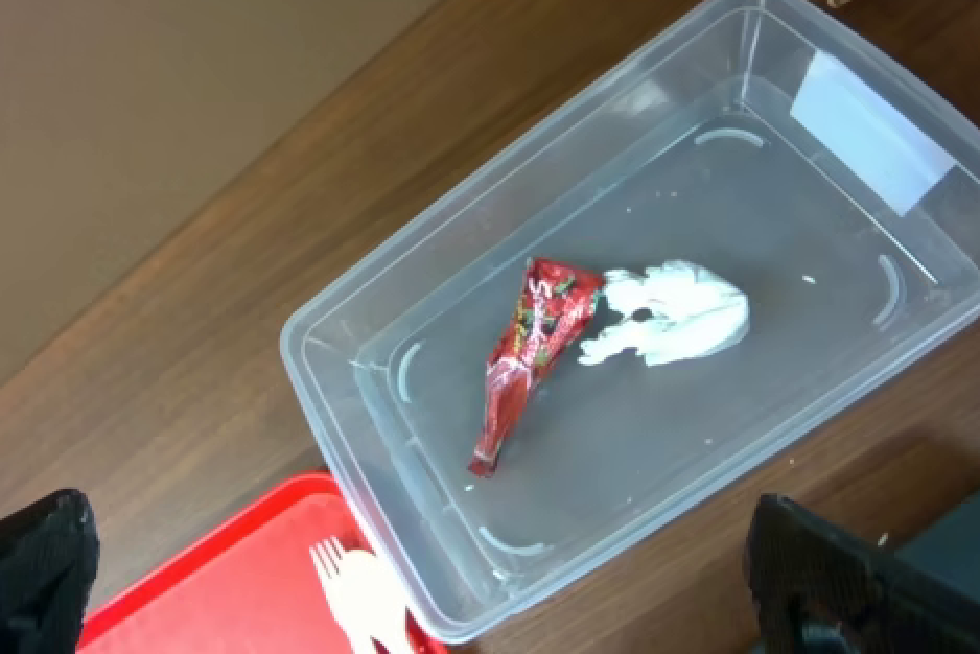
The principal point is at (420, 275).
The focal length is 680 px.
Where is the red wrapper located with respect to the camera? Answer as x, y, z in centimeters, with axes x right, y down, z forward.
Answer:
(8.2, 1.4, 40.4)
from the fingertips to the white tissue, what's the x, y, z offset in centimeters? axes are x right, y down, z forward.
Answer:
(14.8, -2.2, 27.2)
